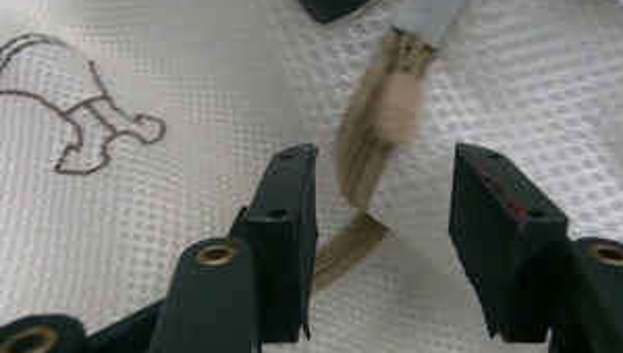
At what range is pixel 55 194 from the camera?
6.52 inches

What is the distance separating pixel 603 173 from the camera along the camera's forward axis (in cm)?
11.1

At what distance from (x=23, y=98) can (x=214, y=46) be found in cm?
8.3

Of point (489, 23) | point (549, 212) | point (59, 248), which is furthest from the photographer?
point (59, 248)

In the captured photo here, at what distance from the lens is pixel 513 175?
8.4 centimetres

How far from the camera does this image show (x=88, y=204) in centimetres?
16.4

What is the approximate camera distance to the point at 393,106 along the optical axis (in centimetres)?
11.3

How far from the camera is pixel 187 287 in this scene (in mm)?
65

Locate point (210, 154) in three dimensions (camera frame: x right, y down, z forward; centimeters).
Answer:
(-4.0, -0.9, 18.6)

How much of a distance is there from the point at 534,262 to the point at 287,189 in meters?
0.044

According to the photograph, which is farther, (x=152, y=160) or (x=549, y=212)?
(x=152, y=160)

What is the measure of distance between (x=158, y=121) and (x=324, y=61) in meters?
0.099

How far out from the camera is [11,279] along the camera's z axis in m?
0.152

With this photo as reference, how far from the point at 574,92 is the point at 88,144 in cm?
16.4

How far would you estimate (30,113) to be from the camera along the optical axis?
0.584ft

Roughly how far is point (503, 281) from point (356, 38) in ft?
0.218

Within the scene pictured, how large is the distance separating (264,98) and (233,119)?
0.063 feet

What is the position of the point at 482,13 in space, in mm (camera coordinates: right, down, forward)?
(43, -41, 110)

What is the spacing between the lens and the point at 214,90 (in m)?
0.208

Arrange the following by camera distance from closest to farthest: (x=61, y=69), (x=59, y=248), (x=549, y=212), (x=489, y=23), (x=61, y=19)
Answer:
1. (x=549, y=212)
2. (x=489, y=23)
3. (x=59, y=248)
4. (x=61, y=69)
5. (x=61, y=19)

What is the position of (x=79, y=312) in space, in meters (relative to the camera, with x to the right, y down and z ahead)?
(-0.073, 0.043, 0.148)

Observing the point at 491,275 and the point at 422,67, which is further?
the point at 422,67

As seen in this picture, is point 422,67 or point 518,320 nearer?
point 518,320
